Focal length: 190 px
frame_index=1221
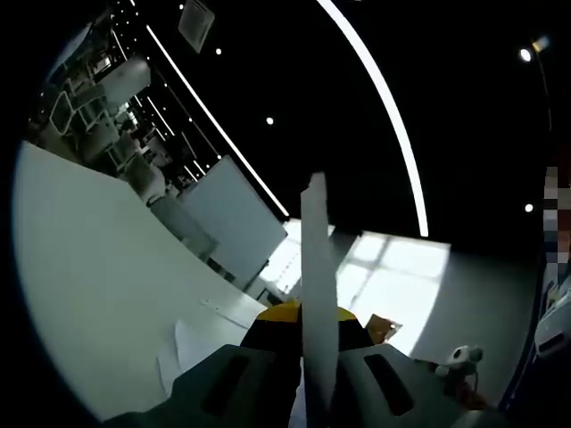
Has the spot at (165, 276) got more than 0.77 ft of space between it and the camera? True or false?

True.

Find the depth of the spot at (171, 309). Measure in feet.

About 0.7 ft.

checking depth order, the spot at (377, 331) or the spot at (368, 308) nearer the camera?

The spot at (377, 331).

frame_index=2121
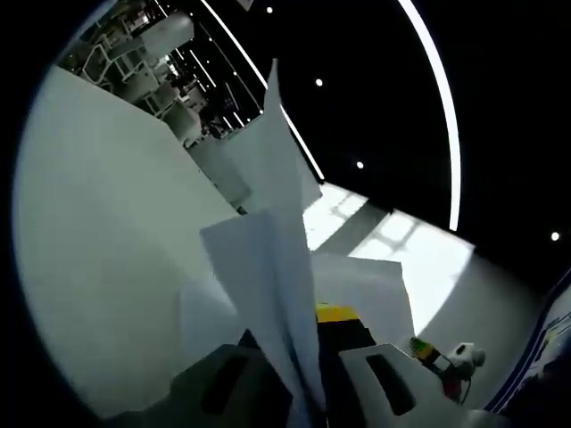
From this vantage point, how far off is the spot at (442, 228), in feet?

About 8.4 ft.

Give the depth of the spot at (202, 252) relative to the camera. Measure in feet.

About 0.9 ft.

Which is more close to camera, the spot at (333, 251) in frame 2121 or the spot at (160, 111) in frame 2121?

The spot at (160, 111) in frame 2121.

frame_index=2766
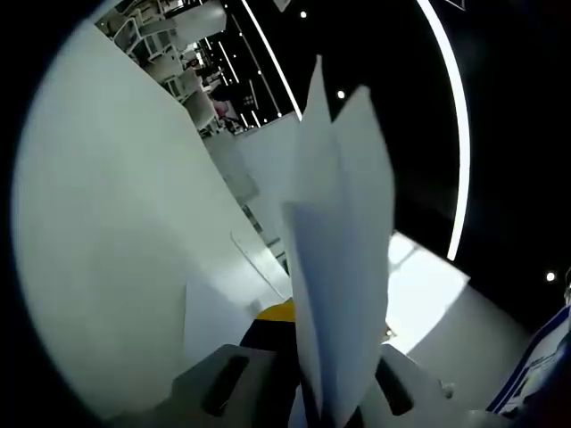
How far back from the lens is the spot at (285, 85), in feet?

About 11.1 ft.

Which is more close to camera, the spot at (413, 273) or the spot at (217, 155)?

The spot at (217, 155).

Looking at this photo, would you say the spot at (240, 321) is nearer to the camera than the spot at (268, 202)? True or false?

True.

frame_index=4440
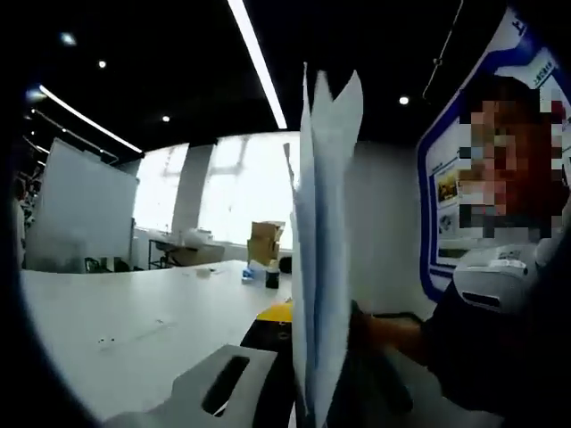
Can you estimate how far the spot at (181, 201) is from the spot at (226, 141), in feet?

About 4.3 ft.

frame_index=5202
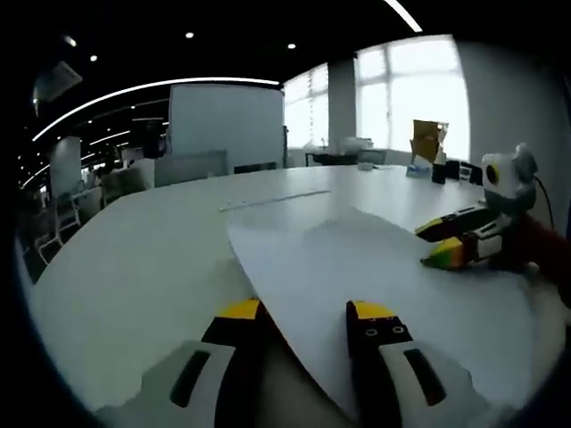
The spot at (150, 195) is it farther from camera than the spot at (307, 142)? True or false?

False.

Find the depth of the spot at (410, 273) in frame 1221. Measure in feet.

About 7.8 ft.

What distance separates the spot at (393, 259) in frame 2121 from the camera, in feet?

About 8.8 ft.

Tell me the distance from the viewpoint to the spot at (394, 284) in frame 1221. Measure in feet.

About 7.9 ft.

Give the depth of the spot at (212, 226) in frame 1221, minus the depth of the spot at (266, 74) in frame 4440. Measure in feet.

-0.8 ft.

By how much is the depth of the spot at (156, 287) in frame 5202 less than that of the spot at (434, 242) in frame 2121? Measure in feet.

7.7 ft.

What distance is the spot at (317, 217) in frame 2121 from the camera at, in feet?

About 14.4 ft.

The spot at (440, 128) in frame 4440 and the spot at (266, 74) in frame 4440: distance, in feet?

About 7.0 ft.

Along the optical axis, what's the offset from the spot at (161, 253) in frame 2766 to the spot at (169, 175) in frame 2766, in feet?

About 0.3 ft.

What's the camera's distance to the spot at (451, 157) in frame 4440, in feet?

About 5.1 ft.

